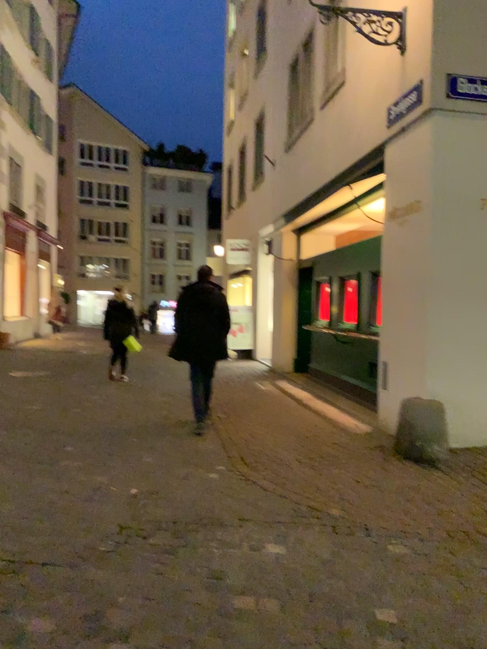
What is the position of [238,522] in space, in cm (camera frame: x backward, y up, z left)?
(-314, -119, 2)

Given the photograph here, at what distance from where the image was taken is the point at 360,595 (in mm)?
2402

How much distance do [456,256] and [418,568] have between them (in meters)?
2.92

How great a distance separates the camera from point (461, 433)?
4.71 m

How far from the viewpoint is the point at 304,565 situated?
8.69 feet

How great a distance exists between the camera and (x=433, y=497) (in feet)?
12.0

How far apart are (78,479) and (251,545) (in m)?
1.48

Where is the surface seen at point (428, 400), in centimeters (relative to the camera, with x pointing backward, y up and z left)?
(-484, -75, -167)

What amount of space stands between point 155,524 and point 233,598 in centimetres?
85

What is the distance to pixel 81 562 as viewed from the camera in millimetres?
2584

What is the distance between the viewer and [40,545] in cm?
274

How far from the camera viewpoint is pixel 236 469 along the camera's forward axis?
4160 mm

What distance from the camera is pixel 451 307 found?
15.6ft

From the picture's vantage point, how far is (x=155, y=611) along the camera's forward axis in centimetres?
222

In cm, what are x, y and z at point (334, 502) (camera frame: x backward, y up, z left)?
(-351, -120, -60)
